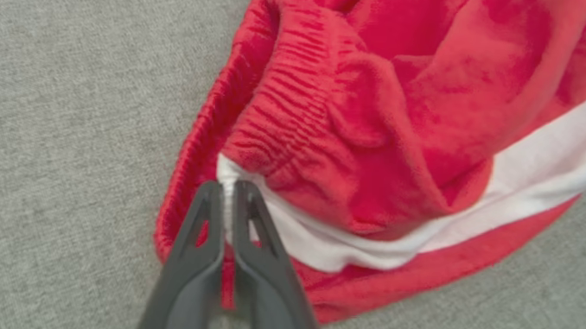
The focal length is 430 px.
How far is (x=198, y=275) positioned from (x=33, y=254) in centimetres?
6.2

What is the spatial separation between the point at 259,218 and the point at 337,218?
2.4 cm

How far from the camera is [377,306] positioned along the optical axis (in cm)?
12.3

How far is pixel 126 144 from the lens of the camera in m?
0.129

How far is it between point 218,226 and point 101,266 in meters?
0.046

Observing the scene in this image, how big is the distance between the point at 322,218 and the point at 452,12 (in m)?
0.086

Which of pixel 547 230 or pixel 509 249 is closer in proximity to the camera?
pixel 509 249

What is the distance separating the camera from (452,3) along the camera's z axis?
149 millimetres

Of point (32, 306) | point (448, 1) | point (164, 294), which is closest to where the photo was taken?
point (164, 294)

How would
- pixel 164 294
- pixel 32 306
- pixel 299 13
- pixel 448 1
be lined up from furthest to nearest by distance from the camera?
pixel 448 1 → pixel 299 13 → pixel 32 306 → pixel 164 294

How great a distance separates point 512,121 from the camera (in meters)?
0.119

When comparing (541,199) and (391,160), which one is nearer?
(391,160)

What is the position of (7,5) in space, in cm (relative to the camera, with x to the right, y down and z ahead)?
(-10.9, -6.2, 14.6)

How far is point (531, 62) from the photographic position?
12.9 cm

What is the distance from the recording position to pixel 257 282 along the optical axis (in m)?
0.075

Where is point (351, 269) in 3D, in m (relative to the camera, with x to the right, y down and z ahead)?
(0.016, 0.029, 0.120)

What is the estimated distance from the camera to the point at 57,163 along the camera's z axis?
0.118 meters

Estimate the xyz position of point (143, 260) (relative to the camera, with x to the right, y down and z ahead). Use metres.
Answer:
(-0.041, 0.027, 0.113)

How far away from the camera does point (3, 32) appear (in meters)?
0.138

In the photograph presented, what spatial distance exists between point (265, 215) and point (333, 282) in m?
0.039

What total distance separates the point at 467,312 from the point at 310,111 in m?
0.084

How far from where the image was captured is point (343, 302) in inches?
4.64
